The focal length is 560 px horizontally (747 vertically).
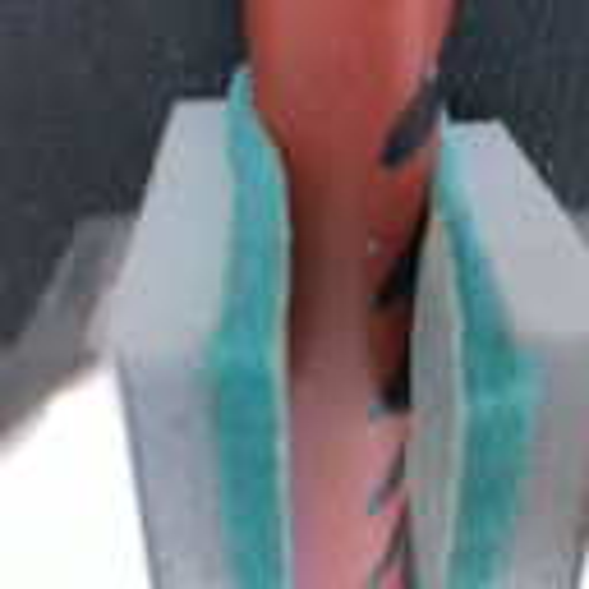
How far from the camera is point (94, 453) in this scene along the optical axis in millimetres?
101

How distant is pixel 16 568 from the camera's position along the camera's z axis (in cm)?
11.1

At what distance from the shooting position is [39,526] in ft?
0.351

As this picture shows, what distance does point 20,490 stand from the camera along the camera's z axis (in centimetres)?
10.3

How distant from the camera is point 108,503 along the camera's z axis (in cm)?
10.6

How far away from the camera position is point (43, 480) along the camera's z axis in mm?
102

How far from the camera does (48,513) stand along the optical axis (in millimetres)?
106

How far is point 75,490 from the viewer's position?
0.341 feet
